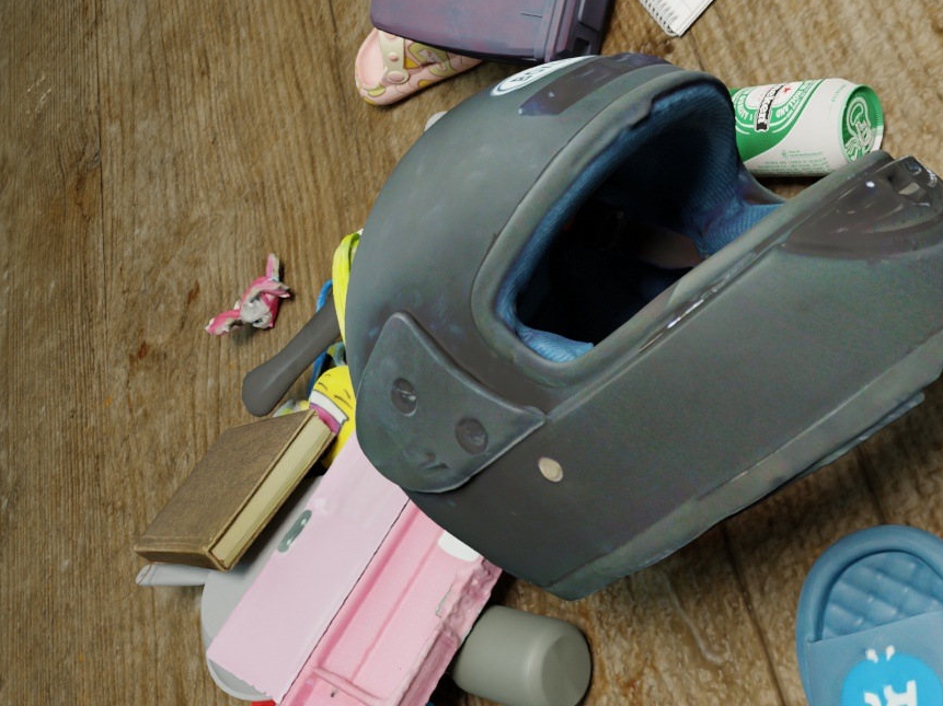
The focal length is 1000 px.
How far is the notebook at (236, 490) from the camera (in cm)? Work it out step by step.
Endpoints: (301, 410), (177, 566)
Actual size ≈ 17.1 cm
Size in the image = √((301 − 177)² + (566 − 410)²) = 199 px
Depth = focal length × actual size / size in the image = 1000 × 17.1 / 199 = 85.9 cm
